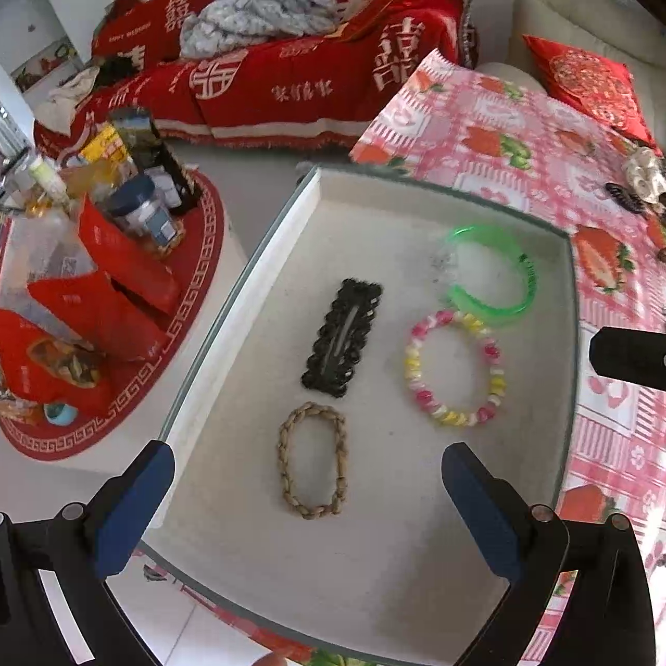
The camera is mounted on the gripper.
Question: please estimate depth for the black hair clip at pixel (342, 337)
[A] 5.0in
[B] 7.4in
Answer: [B] 7.4in

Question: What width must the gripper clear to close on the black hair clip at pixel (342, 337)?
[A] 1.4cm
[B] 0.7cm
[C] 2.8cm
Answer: [C] 2.8cm

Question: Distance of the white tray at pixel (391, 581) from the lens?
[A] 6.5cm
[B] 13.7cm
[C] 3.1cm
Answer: [B] 13.7cm

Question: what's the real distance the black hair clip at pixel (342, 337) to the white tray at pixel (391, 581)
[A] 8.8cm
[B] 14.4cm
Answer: [B] 14.4cm

